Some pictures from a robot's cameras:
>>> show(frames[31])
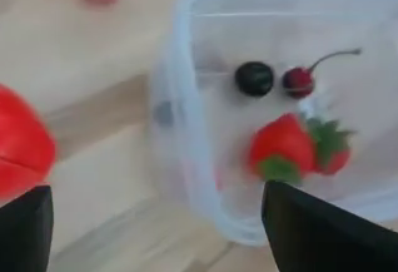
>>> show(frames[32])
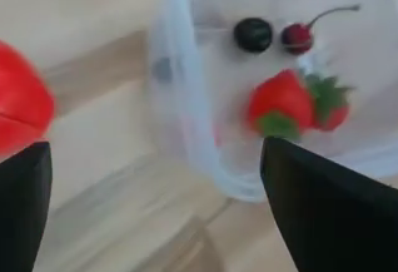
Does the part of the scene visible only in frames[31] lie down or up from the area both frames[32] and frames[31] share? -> up
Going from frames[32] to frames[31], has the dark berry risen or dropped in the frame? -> dropped
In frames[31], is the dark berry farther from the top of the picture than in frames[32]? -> yes
